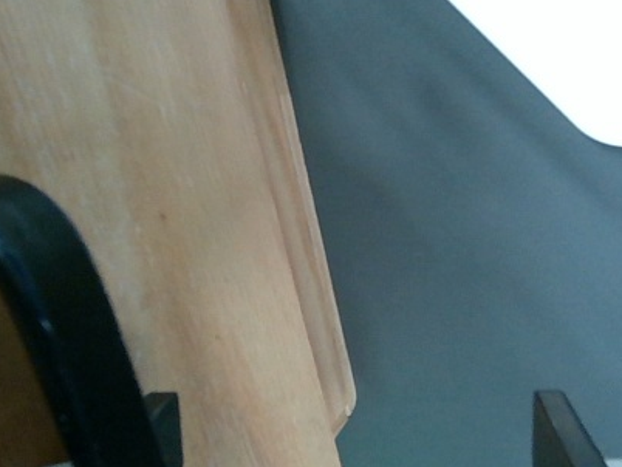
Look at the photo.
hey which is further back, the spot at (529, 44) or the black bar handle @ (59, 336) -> The spot at (529, 44) is further away.
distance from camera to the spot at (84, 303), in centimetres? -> About 10.3 centimetres.
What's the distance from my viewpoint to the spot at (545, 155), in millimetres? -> Maybe 316 millimetres.
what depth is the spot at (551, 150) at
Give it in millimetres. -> Somewhere near 314 millimetres.
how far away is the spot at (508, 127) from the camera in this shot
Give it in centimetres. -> I'd estimate 32.1 centimetres.
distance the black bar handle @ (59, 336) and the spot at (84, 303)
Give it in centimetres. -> That's roughly 0.7 centimetres.
